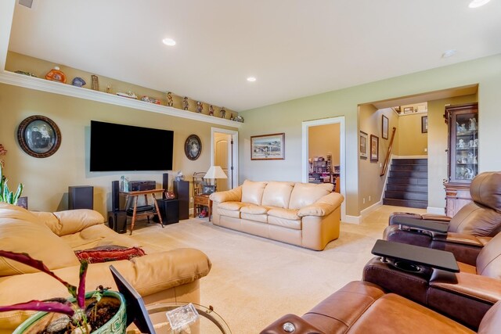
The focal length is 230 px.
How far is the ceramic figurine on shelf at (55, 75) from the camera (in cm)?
350.9
